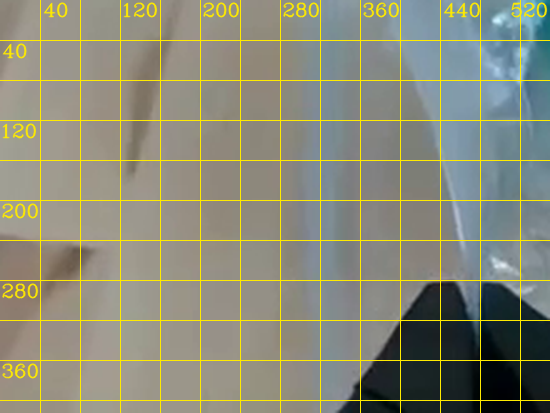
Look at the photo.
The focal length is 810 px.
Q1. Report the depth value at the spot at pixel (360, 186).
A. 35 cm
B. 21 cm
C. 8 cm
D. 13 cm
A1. B.

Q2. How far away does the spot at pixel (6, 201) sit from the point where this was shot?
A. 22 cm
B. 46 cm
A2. A.

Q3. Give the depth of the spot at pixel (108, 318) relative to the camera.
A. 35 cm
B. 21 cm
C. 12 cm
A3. B.

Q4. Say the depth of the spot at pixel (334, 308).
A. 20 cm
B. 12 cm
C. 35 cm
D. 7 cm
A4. A.

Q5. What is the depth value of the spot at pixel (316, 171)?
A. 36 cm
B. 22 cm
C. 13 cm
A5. B.

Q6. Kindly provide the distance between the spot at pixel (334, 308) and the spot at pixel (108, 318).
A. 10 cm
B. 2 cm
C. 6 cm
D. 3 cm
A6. C.

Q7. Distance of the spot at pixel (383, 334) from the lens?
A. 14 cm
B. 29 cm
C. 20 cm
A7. C.

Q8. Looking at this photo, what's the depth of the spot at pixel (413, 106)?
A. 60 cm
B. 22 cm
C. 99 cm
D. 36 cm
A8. B.

